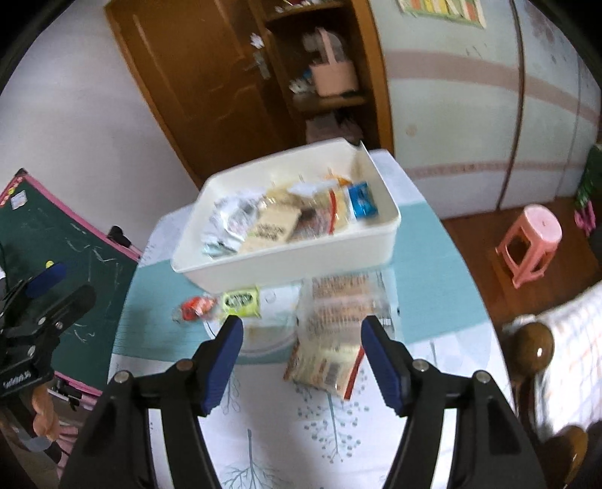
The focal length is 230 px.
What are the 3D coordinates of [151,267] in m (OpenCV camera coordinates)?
(-0.347, 0.020, 0.449)

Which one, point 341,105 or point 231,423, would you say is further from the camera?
point 341,105

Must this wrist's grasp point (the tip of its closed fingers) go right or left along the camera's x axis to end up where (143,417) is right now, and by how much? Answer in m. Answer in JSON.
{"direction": "left", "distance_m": 0.058}

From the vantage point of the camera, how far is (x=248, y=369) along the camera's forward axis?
0.849 ft

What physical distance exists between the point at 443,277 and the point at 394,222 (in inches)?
4.43

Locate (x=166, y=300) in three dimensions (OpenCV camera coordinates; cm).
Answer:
(-25.0, 7.7, 37.0)

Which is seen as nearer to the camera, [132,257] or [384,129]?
[132,257]

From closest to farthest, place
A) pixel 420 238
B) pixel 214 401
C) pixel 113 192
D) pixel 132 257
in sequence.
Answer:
pixel 214 401 → pixel 420 238 → pixel 132 257 → pixel 113 192

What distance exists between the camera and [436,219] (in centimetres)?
31.9

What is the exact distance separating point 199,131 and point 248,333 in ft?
4.819

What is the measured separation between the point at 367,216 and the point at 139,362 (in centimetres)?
46.8

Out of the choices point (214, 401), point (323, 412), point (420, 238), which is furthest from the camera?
point (420, 238)

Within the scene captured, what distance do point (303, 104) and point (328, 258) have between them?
2.696 feet

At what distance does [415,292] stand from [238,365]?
24.3 cm

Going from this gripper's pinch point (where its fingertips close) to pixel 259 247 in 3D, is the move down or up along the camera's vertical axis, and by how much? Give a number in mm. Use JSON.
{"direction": "up", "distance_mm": 52}

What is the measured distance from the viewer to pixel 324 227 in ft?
1.066

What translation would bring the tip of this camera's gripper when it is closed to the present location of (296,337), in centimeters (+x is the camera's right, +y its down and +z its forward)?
(-0.8, 6.0, 14.1)

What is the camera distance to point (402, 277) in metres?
0.279

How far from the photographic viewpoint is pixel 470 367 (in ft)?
0.602

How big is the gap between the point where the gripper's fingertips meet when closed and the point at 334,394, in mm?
138

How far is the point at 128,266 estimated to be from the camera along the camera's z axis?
2.042 ft

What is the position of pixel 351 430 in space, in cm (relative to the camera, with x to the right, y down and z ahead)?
(5.2, 17.8, 18.6)

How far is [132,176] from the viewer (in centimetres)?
94.1

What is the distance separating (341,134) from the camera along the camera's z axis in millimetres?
991

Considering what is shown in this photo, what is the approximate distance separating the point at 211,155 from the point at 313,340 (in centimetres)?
155.9

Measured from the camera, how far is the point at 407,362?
0.075m

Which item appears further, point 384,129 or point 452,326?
point 384,129
